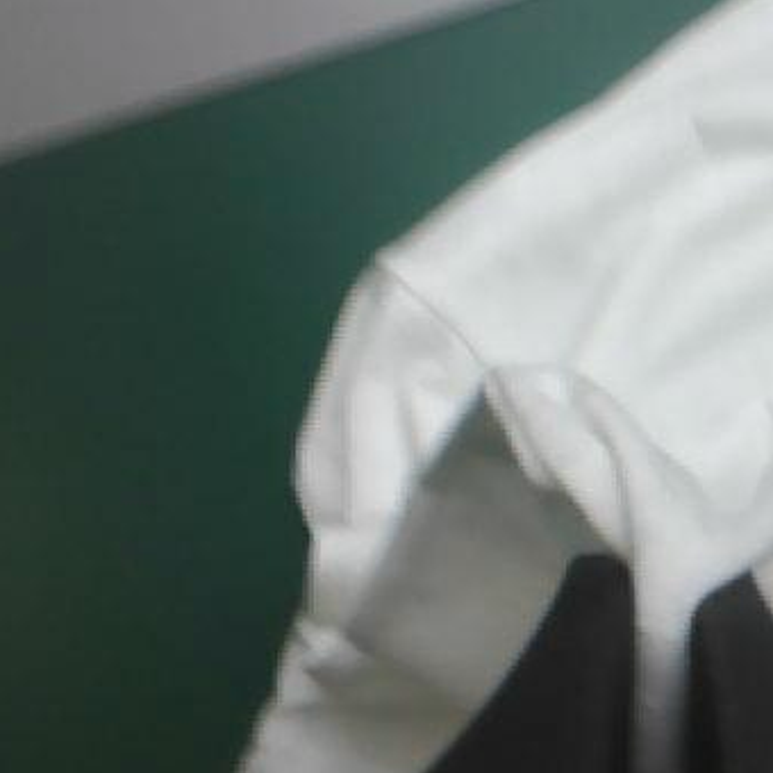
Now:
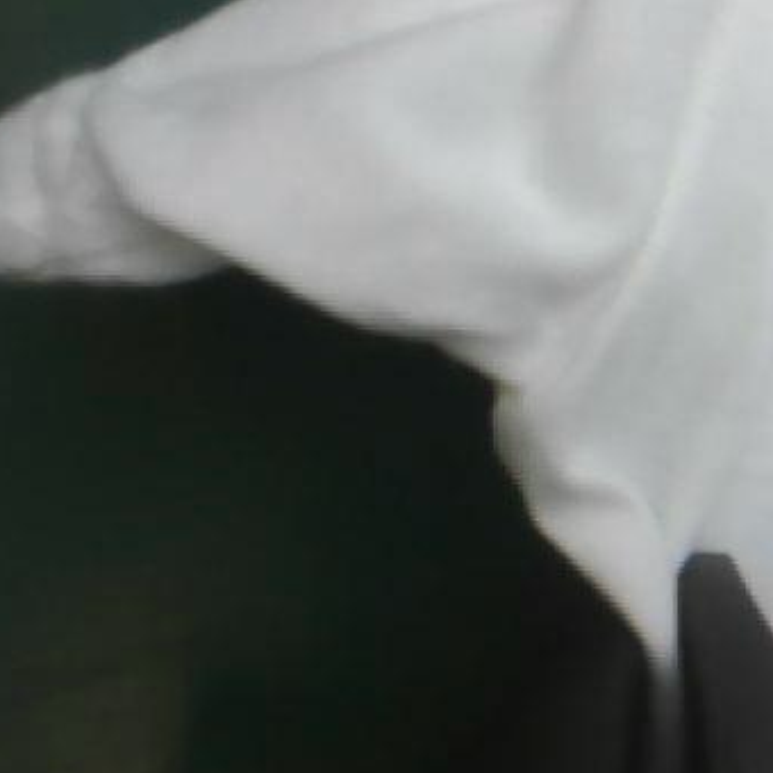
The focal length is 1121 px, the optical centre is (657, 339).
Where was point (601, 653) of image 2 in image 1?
on the gripper
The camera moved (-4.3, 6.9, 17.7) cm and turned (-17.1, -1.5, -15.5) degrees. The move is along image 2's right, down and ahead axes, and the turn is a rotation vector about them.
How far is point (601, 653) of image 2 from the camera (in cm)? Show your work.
In image 1: it moves with the camera, so can't triangulate
Estimated depth ≈ 9.3 cm
